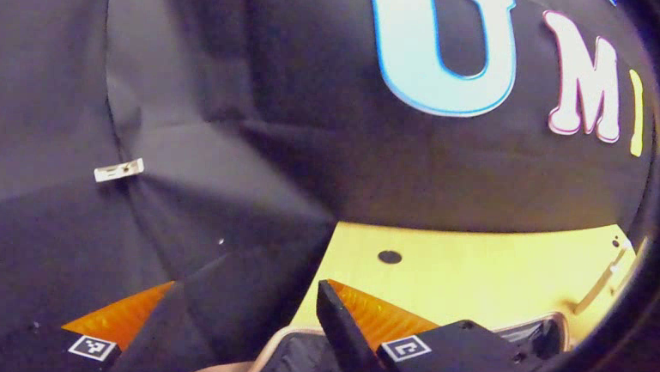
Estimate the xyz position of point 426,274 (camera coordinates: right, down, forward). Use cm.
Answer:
(21.3, 21.1, 53.7)

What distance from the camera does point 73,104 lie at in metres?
0.272

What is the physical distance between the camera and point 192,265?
1.731 ft

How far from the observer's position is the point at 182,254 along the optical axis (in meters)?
0.501

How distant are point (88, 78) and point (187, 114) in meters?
0.210

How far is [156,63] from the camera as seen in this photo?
38.1 centimetres

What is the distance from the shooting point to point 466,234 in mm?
661

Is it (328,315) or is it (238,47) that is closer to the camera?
(328,315)

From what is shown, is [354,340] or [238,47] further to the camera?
[238,47]

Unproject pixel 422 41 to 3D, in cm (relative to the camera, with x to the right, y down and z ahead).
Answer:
(17.4, -26.1, 39.1)

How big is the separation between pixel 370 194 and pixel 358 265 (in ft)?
0.572

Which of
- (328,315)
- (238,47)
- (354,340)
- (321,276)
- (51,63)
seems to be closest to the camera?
(354,340)

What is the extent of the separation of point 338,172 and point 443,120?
24.8 centimetres

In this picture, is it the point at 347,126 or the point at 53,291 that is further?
the point at 347,126

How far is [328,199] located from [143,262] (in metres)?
0.427

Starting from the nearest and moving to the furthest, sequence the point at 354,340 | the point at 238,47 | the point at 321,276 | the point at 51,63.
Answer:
the point at 354,340 < the point at 51,63 < the point at 238,47 < the point at 321,276

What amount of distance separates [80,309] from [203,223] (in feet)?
1.103

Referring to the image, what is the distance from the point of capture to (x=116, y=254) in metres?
0.359

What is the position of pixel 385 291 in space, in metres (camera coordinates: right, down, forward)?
(0.117, 0.226, 0.490)

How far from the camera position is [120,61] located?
0.334 meters

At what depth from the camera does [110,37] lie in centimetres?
30.2

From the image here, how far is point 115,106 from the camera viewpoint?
348 mm

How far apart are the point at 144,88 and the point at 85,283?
0.414 meters
